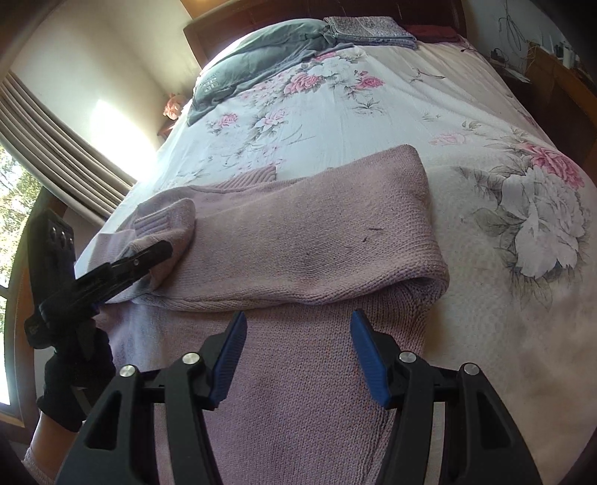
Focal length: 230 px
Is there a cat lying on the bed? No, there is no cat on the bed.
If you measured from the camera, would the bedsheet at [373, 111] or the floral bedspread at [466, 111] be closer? The floral bedspread
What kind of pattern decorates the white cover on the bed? Pink and white flowers
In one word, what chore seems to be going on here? Folding
